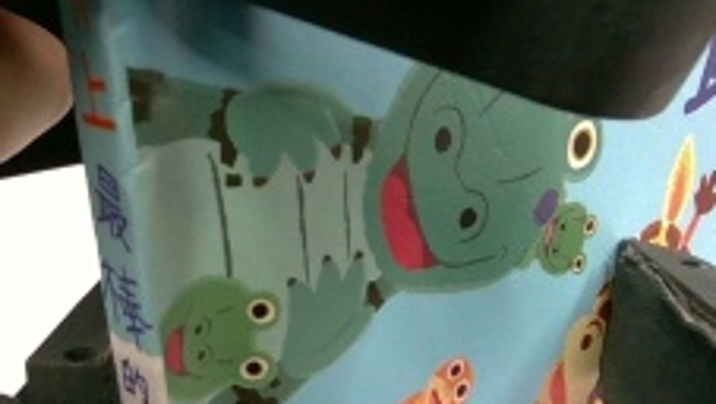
Of the surface at (x=600, y=231) and the surface at (x=99, y=55), the one nearer the lens is the surface at (x=99, y=55).
The 3D distance between the surface at (x=301, y=102) and the surface at (x=417, y=219) comes to 1.9 cm.
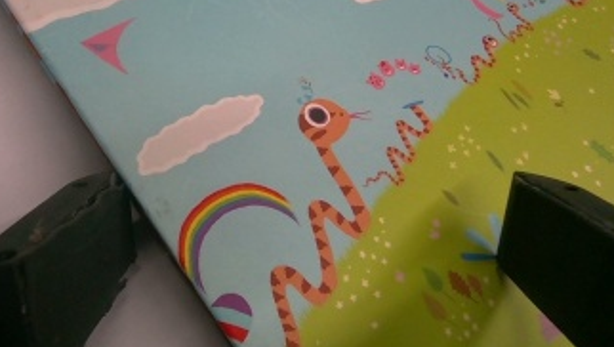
Of the surface at (x=439, y=252) and the surface at (x=567, y=79), the one nearer the lens is the surface at (x=439, y=252).
The 3D distance between the surface at (x=61, y=105) and the surface at (x=347, y=69) comes to 7.4 cm.
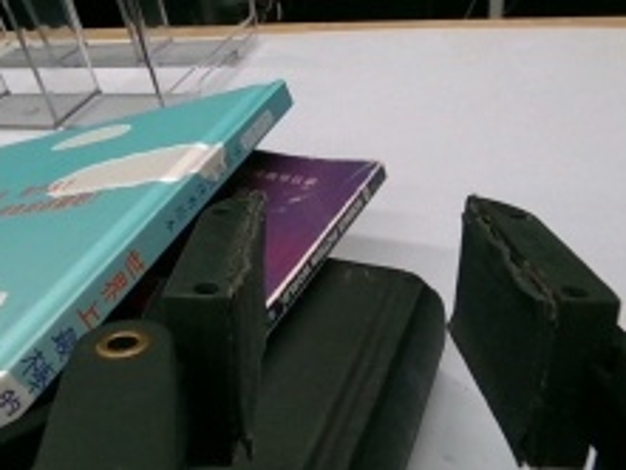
Of the surface at (x=579, y=1) and the surface at (x=165, y=89), the one nearer the lens is the surface at (x=165, y=89).
The 3D distance between the surface at (x=165, y=89) and the surface at (x=26, y=261) comes to 26.7 cm.
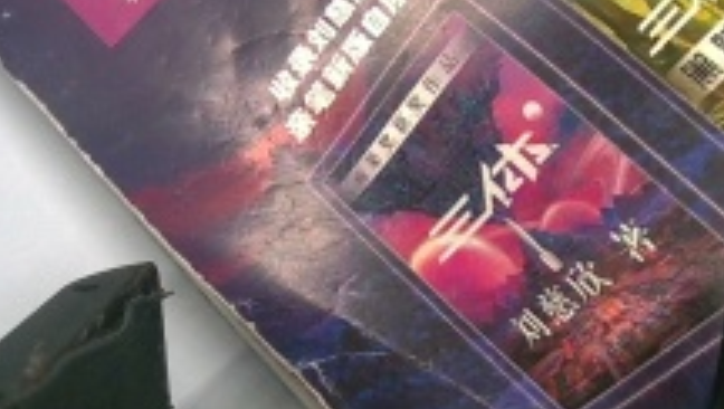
Of the surface at (x=41, y=102) and the surface at (x=507, y=377), the one nearer the lens is the surface at (x=507, y=377).
The 3D distance between the surface at (x=367, y=179) and the surface at (x=363, y=98) comes to 1.2 cm.
